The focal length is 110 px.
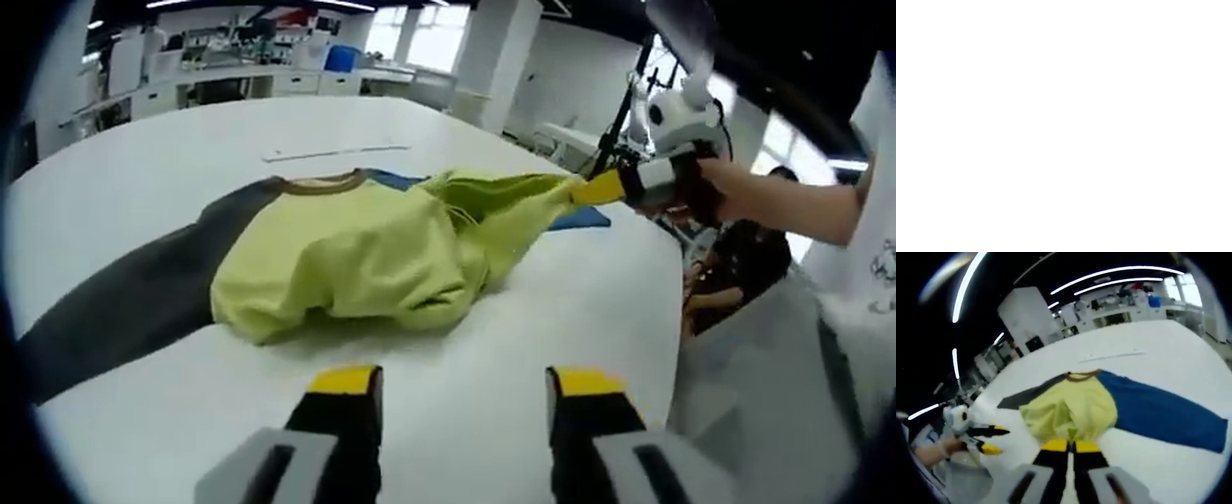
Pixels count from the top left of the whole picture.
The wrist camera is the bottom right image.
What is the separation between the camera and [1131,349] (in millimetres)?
395

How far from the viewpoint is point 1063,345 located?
88.1 cm

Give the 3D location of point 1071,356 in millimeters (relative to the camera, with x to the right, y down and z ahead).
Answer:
(15, -179, 605)

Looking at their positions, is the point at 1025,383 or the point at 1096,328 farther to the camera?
the point at 1096,328

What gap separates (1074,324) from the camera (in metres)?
2.16

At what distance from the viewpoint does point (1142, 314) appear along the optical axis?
1.39 metres

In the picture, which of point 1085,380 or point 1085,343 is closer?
point 1085,380

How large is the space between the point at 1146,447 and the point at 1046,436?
21.1cm

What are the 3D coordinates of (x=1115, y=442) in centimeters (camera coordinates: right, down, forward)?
(8.7, 10.2, 17.5)

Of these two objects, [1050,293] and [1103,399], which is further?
[1050,293]

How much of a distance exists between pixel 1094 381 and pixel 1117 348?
0.791ft

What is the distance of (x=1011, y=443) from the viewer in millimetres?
282

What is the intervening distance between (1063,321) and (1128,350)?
2400 millimetres

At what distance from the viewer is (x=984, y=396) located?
0.98m

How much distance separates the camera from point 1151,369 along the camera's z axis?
265 mm

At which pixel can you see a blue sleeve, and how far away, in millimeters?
(1158, 409), 169 millimeters

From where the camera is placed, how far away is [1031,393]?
18.16 inches

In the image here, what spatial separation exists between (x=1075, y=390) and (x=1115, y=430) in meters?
0.18
